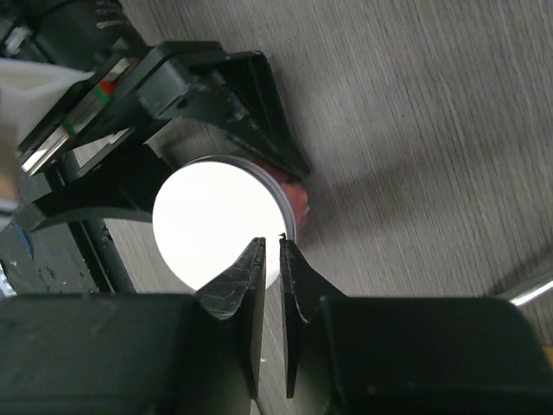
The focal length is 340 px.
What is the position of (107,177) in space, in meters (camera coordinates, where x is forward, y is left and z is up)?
(0.201, 0.102, 0.018)

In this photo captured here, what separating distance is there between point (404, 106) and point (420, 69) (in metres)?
0.022

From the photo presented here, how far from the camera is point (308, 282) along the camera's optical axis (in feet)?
0.319

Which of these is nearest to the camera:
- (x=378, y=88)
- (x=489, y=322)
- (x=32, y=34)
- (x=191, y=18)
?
(x=489, y=322)

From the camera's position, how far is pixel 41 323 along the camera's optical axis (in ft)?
0.119

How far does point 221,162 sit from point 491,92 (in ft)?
0.511

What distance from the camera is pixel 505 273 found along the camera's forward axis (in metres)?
0.211

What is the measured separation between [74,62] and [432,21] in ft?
0.609

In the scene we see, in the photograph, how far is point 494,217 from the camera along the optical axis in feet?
0.672

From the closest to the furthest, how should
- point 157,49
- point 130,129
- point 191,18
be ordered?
point 157,49
point 130,129
point 191,18

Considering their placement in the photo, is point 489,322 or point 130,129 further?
point 130,129

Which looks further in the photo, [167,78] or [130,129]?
[130,129]

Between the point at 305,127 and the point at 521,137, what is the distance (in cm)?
12.6

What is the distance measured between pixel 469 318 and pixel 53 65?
0.180 meters

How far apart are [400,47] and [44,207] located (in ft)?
0.689

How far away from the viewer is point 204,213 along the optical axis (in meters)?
0.183

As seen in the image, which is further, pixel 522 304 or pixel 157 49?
pixel 522 304

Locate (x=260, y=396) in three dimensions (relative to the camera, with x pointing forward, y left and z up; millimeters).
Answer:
(295, 15, -166)

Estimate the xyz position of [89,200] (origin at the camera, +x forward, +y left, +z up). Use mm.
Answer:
(184, 103, 4)

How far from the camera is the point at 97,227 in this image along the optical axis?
0.320m

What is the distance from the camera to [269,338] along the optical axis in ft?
0.906

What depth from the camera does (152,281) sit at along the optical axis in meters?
0.297

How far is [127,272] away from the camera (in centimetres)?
30.2
